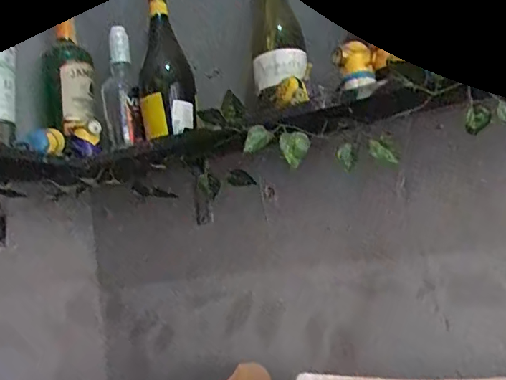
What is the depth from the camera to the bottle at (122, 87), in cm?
83.0
